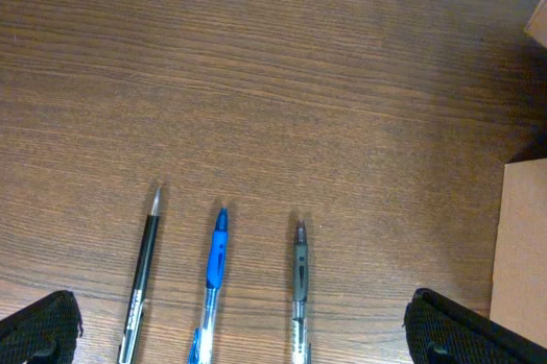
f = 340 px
Which side of the frame, left or right, would you cut away to lose the black pen at pixel (135, 313) while keeping the grey pen at pixel (300, 296)? left
If the black pen at pixel (135, 313) slid steadily leftward across the picture while the grey pen at pixel (300, 296) stayed put, would their side-to-side gap shrink at first? no
Would the grey pen at pixel (300, 296) have a smaller row number than the blue pen at pixel (199, 359) in an image array where row 0 is the top? yes
If fog creeps into the image from the bottom edge, which of the blue pen at pixel (199, 359) or the grey pen at pixel (300, 296) is swallowed first? the blue pen
